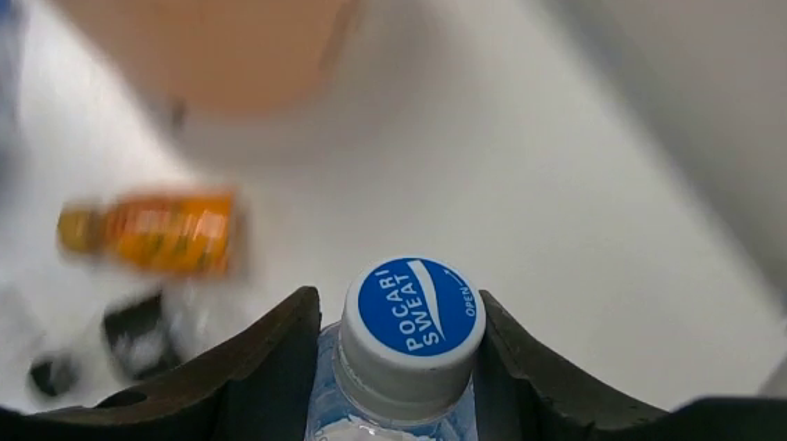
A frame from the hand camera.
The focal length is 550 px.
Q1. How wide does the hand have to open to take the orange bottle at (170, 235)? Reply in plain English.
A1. 0.052 metres

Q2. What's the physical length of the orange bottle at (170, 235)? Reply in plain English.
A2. About 0.117 metres.

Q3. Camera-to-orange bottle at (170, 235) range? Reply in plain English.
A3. That's 0.366 metres.

